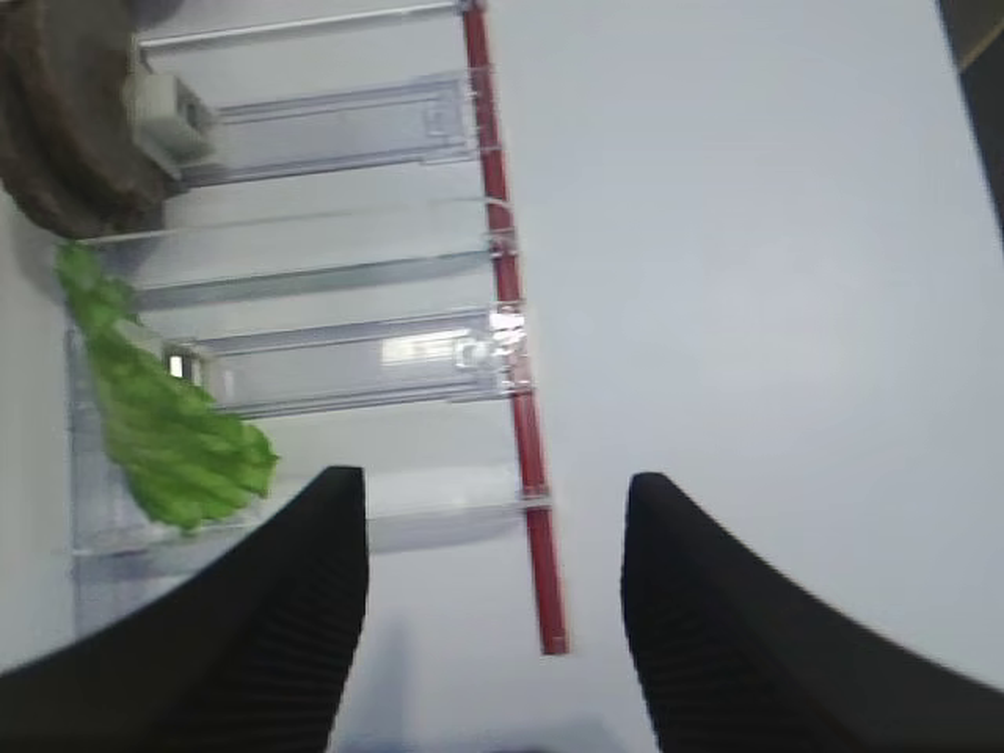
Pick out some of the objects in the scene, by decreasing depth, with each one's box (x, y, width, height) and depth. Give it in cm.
- clear acrylic rack: [67, 2, 482, 630]; 32.8 cm
- dark brown round object: [9, 0, 159, 215]; 27.0 cm

